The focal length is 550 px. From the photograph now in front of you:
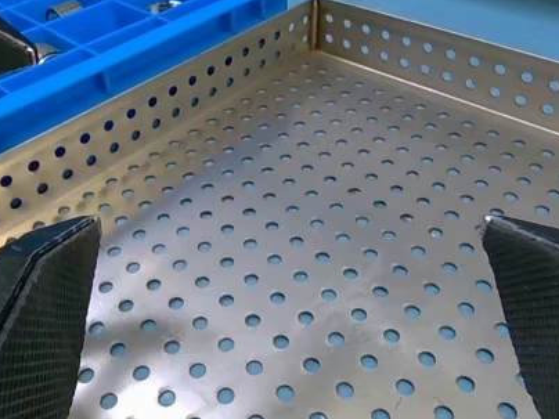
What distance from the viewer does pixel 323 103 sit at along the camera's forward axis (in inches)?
13.62

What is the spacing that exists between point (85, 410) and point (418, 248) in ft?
0.51

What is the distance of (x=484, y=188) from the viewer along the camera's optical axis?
28.2cm

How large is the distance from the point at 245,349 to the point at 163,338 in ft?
0.11

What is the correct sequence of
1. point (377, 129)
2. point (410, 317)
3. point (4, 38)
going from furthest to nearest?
point (377, 129) > point (410, 317) > point (4, 38)

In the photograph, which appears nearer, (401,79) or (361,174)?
(361,174)

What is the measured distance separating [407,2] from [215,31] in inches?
8.07

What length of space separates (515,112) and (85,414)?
0.904 ft

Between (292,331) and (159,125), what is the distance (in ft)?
0.51

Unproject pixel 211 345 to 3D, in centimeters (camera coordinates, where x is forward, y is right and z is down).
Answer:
(21.6, -2.7, 5.3)

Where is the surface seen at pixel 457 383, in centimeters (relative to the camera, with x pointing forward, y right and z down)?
(20.5, 6.3, 6.2)

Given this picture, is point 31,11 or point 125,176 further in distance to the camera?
point 31,11

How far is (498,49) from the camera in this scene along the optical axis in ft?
1.02

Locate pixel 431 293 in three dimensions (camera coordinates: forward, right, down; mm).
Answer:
(234, 62, 35)

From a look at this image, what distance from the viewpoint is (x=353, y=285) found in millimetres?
238

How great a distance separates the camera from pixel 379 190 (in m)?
0.28

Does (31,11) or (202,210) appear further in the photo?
(31,11)

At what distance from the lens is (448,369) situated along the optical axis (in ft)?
0.68

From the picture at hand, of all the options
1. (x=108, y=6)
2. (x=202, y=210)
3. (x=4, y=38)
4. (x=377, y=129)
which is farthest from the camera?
(x=108, y=6)

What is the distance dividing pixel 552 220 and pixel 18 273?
25.2cm

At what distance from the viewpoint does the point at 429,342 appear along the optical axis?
217mm

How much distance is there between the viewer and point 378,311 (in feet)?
0.75

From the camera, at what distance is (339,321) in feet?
0.74
